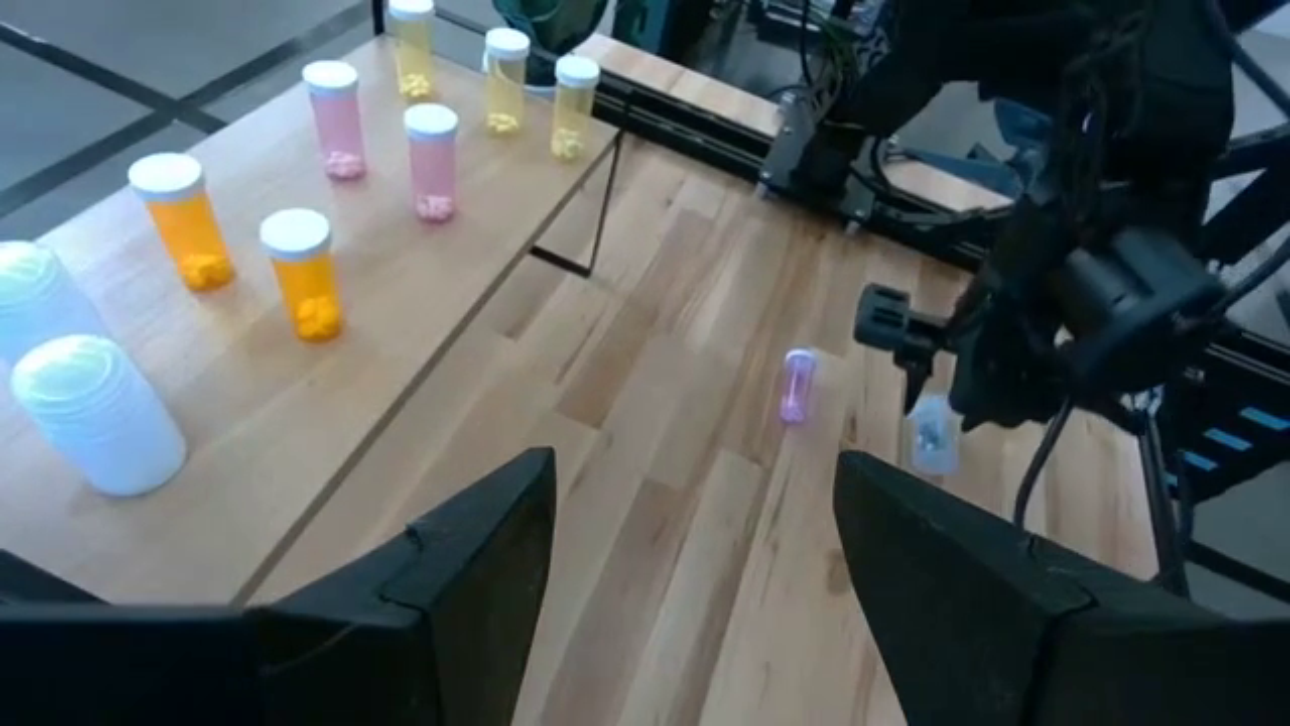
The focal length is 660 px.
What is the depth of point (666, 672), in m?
0.399
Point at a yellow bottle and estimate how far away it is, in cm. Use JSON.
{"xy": [293, 230], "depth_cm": 27.7}
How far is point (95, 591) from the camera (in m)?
0.231
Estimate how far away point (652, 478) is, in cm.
47.6
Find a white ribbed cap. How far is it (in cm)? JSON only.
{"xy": [504, 39], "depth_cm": 41.5}
